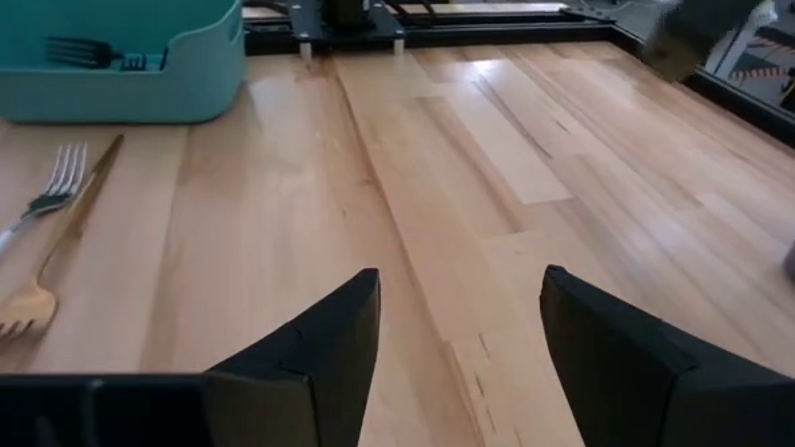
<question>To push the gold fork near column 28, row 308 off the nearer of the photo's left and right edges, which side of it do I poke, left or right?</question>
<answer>right</answer>
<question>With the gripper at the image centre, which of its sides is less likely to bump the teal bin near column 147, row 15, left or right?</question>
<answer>right</answer>
